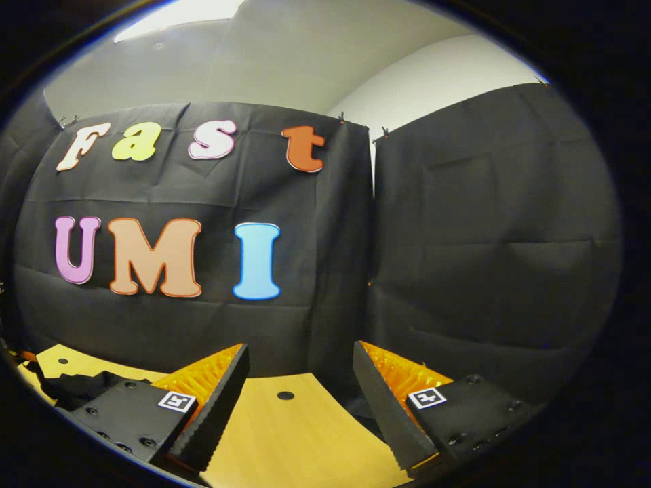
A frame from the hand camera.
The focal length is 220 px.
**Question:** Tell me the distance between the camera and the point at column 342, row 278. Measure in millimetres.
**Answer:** 1032mm

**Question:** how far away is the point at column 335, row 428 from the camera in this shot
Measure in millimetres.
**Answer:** 402mm

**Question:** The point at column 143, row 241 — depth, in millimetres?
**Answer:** 606mm

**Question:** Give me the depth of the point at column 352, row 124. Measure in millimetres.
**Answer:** 1264mm

